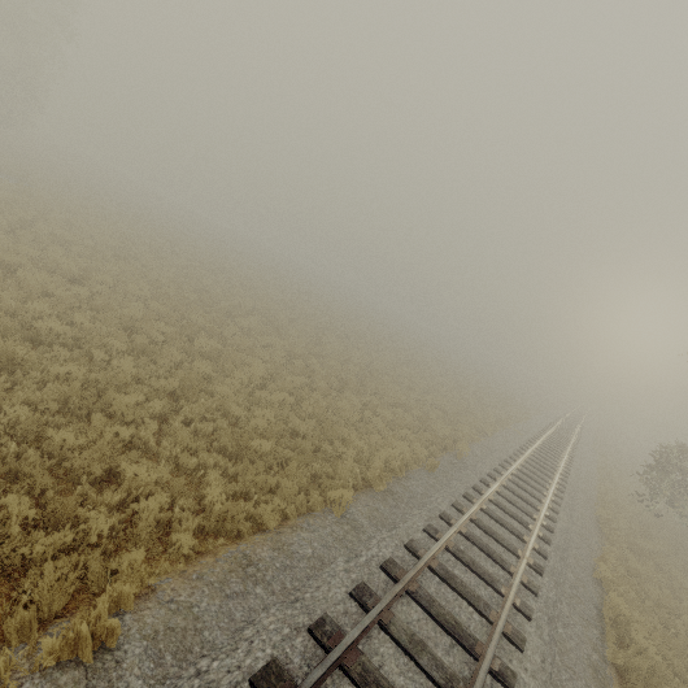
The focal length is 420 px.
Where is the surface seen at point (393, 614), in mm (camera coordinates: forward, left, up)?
(6524, -769, -4094)

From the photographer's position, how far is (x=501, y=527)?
37.5 ft

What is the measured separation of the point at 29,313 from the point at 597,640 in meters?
15.0

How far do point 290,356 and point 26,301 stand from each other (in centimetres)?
938

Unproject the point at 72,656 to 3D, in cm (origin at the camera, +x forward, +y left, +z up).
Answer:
(433, 267, -306)

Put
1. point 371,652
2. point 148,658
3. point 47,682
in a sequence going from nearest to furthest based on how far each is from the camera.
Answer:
point 47,682
point 148,658
point 371,652

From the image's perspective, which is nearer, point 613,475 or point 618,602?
point 618,602

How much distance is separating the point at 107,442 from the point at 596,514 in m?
18.8

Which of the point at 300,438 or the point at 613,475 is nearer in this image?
the point at 300,438

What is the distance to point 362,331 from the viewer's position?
34.4 m

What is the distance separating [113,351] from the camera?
35.4 ft

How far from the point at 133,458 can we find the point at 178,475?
144 cm

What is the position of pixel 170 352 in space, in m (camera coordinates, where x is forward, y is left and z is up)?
(12.24, 5.02, -0.22)

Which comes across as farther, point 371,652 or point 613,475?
point 613,475

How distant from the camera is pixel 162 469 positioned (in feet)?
25.3

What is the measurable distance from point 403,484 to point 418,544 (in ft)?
9.31

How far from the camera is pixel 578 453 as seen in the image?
92.5 feet

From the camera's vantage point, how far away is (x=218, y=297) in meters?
21.4

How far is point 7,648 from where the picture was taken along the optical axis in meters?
4.04

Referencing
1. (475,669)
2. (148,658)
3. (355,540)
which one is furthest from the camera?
(355,540)

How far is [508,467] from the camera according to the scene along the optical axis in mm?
16706
